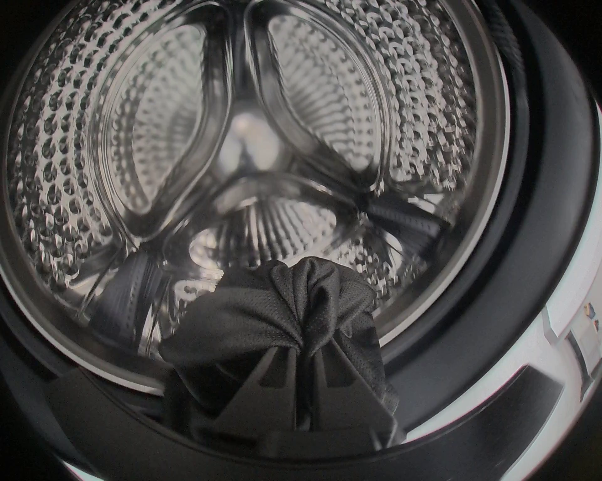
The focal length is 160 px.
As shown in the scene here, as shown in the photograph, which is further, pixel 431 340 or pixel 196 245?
pixel 196 245

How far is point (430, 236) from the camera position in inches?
6.85

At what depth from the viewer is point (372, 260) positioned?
26.9 cm

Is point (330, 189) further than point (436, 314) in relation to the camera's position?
Yes

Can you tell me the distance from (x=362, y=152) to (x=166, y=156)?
311mm

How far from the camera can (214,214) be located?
239mm

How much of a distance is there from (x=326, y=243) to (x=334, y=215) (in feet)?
0.201

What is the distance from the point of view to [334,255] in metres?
0.321

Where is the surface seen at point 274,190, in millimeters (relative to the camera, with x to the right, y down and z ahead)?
(-40, -80, 251)

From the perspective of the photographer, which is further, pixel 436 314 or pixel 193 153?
pixel 193 153

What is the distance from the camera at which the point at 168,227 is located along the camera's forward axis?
0.219m

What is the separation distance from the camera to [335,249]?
328 mm

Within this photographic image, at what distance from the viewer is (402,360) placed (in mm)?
99

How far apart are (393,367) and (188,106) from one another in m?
0.348

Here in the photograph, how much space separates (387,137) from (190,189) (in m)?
0.330

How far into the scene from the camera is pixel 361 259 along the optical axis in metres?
0.284

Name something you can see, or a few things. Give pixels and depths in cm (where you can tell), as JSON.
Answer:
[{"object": "black garment", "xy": [301, 294]}, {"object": "dark door seal", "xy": [539, 250]}, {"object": "drum", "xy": [251, 143], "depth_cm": 19.7}]

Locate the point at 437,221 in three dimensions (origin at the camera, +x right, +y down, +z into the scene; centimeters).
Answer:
(17.1, -2.3, 16.4)
